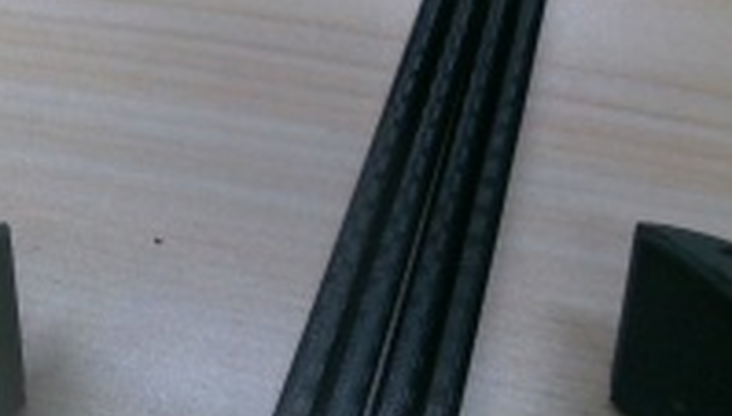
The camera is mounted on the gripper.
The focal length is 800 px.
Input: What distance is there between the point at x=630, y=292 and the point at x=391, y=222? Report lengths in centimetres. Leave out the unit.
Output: 3.4
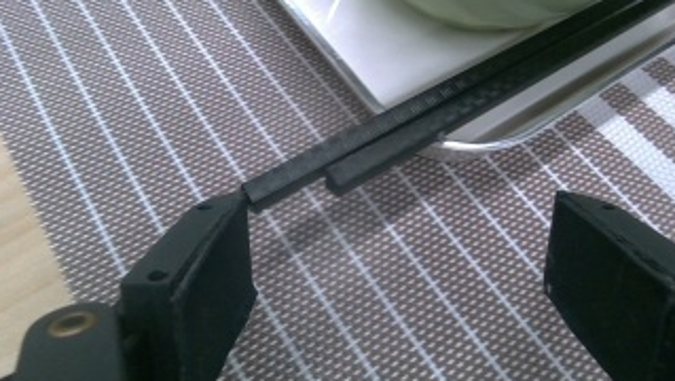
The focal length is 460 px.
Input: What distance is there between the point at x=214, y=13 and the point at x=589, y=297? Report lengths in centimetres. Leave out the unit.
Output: 14.3
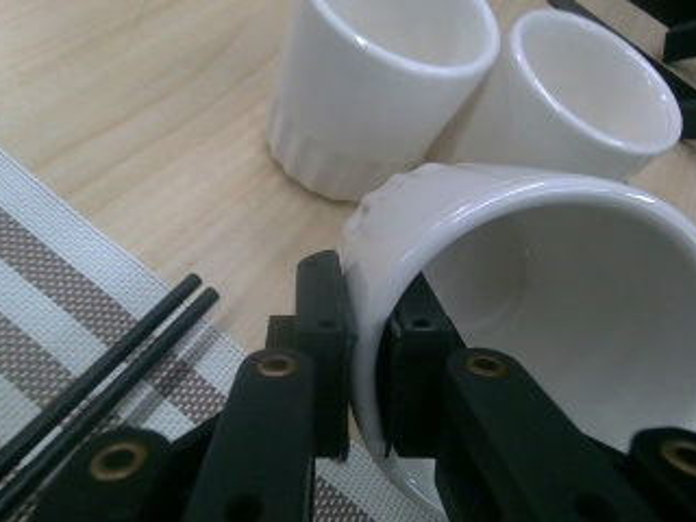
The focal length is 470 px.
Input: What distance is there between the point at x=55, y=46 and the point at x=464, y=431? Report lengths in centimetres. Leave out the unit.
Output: 19.8
